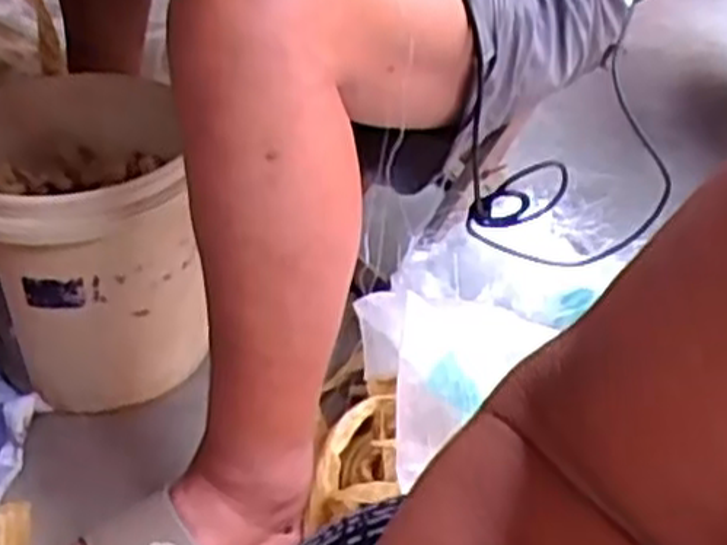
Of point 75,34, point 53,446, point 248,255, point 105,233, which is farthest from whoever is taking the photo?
point 75,34

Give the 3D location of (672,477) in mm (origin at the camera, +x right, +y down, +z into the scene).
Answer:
(81, 54, 262)

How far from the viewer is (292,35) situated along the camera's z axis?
2.099 ft

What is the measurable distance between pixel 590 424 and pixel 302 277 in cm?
43.9

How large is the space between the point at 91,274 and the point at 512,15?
0.422 m

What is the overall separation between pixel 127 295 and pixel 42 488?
0.626 ft

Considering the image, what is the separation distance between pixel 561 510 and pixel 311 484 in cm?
54.5

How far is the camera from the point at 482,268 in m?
1.071

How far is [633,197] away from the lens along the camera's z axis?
4.533ft

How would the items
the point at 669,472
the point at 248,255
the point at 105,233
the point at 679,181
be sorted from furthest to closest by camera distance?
1. the point at 679,181
2. the point at 105,233
3. the point at 248,255
4. the point at 669,472

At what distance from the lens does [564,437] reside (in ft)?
0.932

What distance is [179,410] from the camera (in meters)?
0.953

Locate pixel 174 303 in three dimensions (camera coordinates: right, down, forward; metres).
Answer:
(-0.183, 0.030, 0.958)

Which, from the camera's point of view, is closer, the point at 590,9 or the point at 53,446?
the point at 590,9

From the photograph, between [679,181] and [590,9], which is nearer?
[590,9]

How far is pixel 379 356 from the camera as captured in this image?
34.64 inches

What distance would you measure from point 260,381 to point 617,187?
81.7cm

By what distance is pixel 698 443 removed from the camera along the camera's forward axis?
0.252 metres

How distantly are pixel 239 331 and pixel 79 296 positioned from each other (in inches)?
9.35

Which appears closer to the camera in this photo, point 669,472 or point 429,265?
point 669,472

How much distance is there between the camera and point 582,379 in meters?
0.279

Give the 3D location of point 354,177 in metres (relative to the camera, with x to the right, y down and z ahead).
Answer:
(-0.006, -0.070, 0.723)

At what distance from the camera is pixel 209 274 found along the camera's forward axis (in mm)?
728
